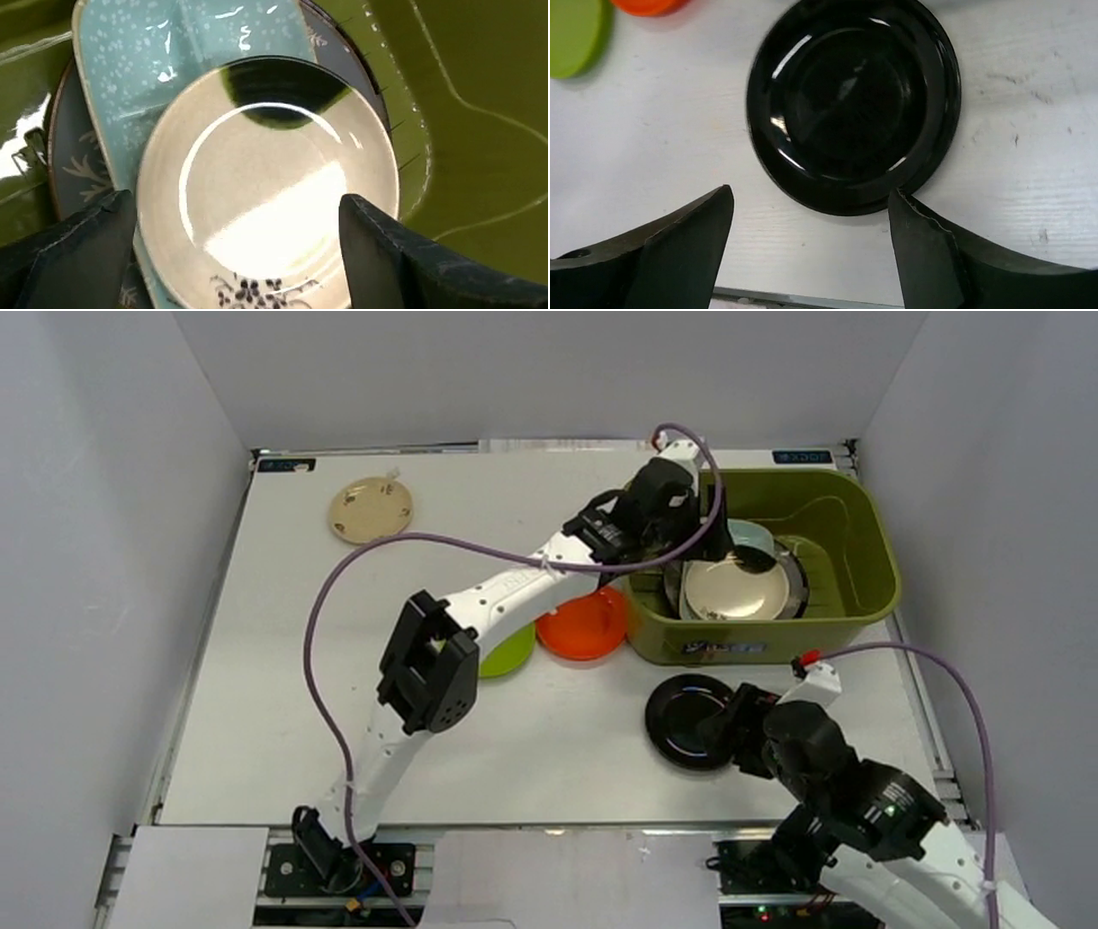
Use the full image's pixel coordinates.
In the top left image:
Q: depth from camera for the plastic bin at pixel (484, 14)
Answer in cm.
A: About 30.6 centimeters from the camera.
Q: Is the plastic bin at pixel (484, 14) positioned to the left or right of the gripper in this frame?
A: Right, that's it.
